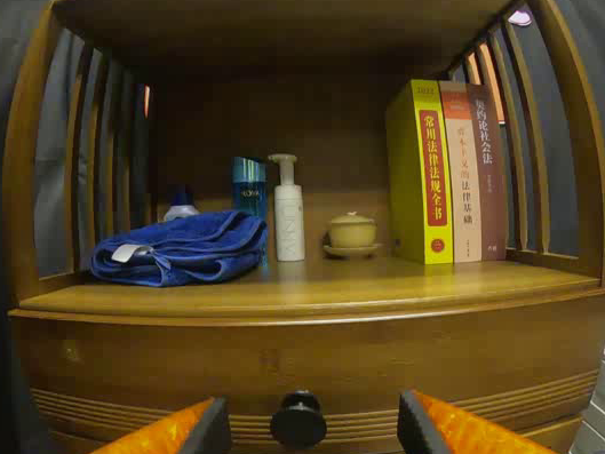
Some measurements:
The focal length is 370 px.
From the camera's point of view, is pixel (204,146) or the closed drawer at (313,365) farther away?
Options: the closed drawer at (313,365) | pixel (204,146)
pixel (204,146)

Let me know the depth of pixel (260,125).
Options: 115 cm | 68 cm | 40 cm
68 cm

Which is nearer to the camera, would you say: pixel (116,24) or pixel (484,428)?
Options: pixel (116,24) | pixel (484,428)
pixel (484,428)

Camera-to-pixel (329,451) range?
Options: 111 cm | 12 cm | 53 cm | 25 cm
25 cm

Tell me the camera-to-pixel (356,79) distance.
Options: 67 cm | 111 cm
67 cm

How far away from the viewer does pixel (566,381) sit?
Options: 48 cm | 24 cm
24 cm

